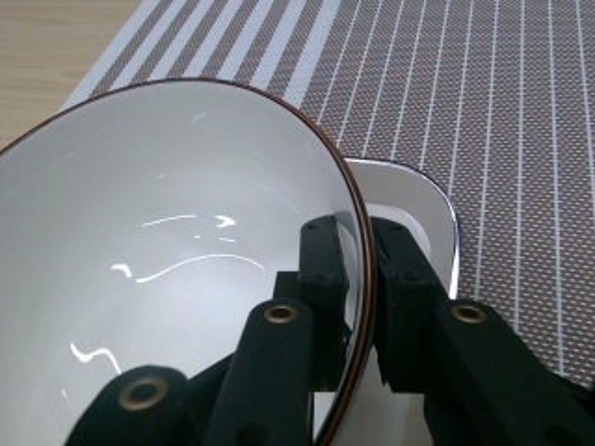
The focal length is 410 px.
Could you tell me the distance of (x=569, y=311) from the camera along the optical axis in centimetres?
12.6

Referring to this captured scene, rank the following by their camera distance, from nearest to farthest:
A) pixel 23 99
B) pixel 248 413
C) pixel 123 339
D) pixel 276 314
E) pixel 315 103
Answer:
pixel 248 413 → pixel 276 314 → pixel 123 339 → pixel 315 103 → pixel 23 99

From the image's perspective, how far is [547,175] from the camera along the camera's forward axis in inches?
6.03

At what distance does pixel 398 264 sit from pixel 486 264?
78 mm

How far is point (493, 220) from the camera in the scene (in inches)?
5.84

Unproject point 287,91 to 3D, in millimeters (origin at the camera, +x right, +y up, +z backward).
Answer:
(-5, 69, -211)

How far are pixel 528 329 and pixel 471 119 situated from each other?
9.4 cm

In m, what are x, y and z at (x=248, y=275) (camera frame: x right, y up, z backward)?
(-0.019, -0.020, -0.157)

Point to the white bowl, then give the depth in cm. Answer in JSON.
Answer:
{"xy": [153, 279], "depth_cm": 16.6}

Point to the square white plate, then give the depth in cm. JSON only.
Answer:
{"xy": [428, 210], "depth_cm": 14.5}

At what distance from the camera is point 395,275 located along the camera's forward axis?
75mm

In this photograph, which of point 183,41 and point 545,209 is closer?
point 545,209

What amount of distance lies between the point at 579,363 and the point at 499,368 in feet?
0.291

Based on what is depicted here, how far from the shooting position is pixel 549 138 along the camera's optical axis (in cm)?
16.2

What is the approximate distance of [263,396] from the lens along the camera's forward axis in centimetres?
5.2

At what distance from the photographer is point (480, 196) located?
15.5 cm

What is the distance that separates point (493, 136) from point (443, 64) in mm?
53

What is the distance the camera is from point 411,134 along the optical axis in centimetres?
17.8

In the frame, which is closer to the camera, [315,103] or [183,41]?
[315,103]
